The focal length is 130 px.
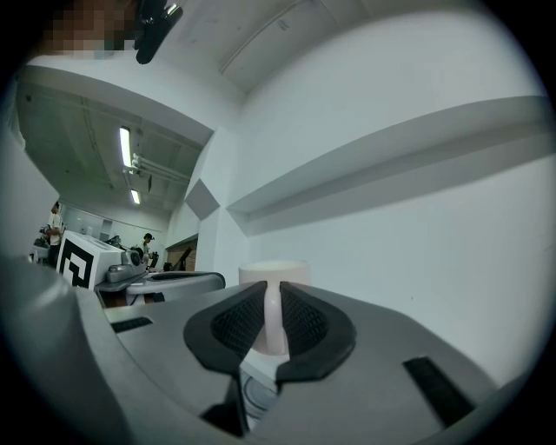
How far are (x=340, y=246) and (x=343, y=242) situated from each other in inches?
0.60

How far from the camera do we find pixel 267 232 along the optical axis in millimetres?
696

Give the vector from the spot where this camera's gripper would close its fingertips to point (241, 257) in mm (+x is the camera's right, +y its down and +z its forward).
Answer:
(-205, 184, 634)

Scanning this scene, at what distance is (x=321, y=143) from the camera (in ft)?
1.233

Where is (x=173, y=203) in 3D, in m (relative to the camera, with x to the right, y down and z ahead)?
(-3.688, -0.490, 3.951)

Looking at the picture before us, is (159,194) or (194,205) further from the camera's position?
(159,194)

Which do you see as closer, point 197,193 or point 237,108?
point 197,193

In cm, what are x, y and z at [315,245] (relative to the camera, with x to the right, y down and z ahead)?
(15.1, 10.9, 49.2)

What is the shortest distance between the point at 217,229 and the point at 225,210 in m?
0.125

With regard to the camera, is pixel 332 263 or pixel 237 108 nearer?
pixel 332 263

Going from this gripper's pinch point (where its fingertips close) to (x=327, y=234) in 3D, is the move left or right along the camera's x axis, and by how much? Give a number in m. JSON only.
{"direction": "right", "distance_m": 0.198}

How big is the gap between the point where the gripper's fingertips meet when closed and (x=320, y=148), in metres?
0.411

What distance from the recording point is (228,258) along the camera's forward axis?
0.688 metres

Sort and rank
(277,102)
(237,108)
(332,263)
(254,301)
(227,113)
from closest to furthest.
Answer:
(254,301)
(332,263)
(277,102)
(227,113)
(237,108)

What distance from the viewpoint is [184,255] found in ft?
3.451

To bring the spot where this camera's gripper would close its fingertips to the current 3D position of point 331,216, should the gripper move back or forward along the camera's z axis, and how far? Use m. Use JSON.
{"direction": "forward", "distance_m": 0.368}

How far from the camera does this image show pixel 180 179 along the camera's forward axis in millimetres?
2511

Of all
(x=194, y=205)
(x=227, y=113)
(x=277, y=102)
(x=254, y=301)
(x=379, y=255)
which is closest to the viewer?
(x=254, y=301)

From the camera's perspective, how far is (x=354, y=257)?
1.267 ft

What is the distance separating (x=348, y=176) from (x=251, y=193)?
41.9cm

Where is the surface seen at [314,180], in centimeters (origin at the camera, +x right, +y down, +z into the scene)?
(14.9, -14.9, 50.4)

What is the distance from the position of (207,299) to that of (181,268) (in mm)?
1326

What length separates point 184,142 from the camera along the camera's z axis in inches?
77.45

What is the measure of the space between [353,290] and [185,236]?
1993 mm

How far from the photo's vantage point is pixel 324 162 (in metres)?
0.402

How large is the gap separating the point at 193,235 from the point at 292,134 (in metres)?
1.442

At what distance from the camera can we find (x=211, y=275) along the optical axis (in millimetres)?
135
